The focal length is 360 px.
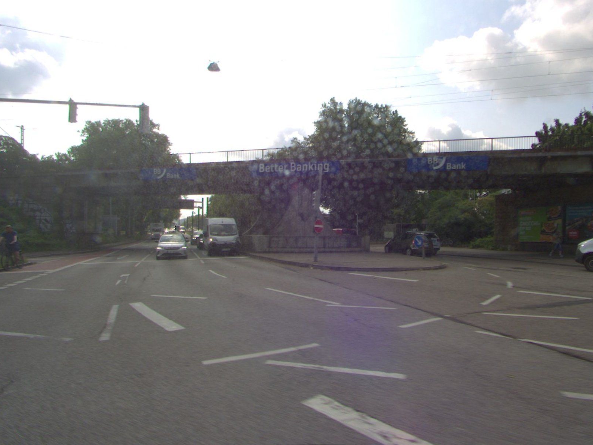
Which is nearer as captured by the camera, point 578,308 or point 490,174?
point 578,308

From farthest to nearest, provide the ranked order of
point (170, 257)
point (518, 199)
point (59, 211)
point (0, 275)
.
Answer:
point (59, 211), point (518, 199), point (170, 257), point (0, 275)

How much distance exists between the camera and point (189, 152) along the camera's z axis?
95.6 ft

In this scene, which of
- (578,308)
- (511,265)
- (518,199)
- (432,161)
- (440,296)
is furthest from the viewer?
(518,199)

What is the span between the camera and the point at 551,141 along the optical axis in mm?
38000

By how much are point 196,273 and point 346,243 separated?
13361mm

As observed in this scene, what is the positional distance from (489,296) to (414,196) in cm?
5763

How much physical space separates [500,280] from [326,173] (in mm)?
16022

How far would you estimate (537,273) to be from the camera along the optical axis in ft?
45.7

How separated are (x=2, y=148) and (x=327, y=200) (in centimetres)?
6156

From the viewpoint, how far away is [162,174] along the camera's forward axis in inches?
1173

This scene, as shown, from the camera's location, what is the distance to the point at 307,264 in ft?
51.0

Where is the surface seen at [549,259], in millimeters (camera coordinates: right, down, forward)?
(15503, 2189, 21371)

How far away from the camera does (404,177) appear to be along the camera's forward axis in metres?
25.3

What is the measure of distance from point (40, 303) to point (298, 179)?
69.0ft

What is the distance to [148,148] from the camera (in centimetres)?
5964

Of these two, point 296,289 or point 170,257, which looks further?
point 170,257

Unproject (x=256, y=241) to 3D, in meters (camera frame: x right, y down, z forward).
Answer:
(-2.59, 1.17, 23.90)

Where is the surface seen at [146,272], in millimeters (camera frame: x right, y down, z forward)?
(-5842, 1869, 14613)

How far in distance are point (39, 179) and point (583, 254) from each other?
133ft

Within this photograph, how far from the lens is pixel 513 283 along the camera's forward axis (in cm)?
1043

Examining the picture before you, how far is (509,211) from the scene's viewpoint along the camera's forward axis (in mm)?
28705
